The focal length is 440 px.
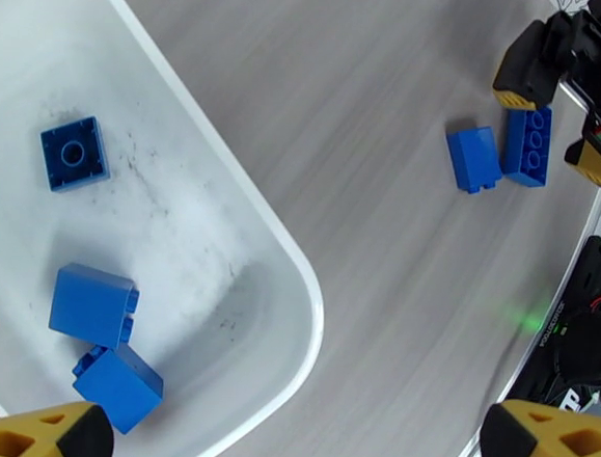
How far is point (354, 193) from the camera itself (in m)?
0.267

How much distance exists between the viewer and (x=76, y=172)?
0.652 feet

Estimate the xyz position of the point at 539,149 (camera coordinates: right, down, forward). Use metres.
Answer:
(0.184, -0.061, 0.294)

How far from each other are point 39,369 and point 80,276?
71 millimetres

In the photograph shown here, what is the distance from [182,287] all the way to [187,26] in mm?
153

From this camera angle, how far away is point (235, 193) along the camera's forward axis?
0.190 meters

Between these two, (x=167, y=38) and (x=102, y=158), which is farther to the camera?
(x=167, y=38)

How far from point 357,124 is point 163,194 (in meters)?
0.126

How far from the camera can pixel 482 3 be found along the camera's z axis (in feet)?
1.007

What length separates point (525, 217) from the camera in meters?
0.313

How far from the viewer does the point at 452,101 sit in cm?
29.1

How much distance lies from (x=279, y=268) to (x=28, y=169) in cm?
14.9

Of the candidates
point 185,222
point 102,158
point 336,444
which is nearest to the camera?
point 102,158

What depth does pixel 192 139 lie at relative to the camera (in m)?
0.190

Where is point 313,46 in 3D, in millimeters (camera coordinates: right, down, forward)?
(9, -115, 260)

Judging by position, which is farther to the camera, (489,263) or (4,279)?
(489,263)

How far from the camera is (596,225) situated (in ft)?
1.138

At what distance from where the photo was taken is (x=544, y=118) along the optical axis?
0.961 feet

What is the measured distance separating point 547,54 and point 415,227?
143 millimetres

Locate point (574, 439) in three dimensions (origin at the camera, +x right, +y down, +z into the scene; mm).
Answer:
(58, 44, 69)

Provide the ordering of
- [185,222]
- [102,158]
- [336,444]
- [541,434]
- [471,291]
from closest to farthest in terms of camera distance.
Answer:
[541,434] < [102,158] < [185,222] < [336,444] < [471,291]

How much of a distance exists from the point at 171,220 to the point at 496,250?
229mm
